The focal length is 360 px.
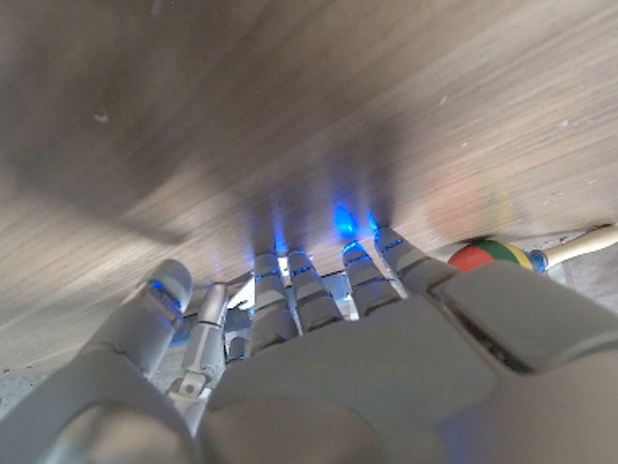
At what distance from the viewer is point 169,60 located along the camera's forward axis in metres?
0.068

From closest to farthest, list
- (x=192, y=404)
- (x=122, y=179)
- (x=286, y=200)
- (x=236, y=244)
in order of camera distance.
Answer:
(x=122, y=179), (x=286, y=200), (x=236, y=244), (x=192, y=404)

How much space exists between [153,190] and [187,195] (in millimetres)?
11

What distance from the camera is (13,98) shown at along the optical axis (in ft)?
0.232

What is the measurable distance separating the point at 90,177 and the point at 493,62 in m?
0.107

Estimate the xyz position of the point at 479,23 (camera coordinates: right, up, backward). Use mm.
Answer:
(34, 38, -72)

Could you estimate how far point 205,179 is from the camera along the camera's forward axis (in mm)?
113

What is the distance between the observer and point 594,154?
0.494 feet

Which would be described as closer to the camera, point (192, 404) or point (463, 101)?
point (463, 101)

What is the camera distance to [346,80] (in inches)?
3.19

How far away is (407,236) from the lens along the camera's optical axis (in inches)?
8.79

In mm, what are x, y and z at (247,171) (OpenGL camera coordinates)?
(-19, 17, -112)

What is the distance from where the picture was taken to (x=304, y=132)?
0.097 m

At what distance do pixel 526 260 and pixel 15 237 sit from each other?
280 millimetres

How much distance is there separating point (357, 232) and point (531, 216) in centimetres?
12.6

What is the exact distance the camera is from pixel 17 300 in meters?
0.205

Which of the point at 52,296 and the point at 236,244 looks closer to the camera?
the point at 236,244
